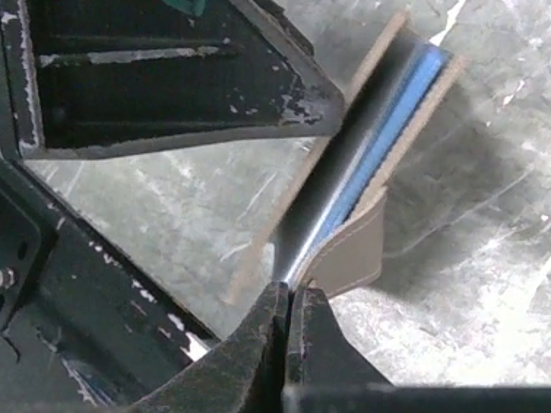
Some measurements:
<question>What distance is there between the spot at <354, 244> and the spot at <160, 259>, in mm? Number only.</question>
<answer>149</answer>
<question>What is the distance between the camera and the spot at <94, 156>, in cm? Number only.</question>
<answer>16.1</answer>
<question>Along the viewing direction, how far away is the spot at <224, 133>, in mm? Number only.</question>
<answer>170</answer>
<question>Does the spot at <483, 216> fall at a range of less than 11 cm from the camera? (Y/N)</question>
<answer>N.</answer>
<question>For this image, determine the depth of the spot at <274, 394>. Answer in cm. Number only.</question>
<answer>9.1</answer>
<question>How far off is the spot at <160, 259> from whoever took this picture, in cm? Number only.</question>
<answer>31.3</answer>
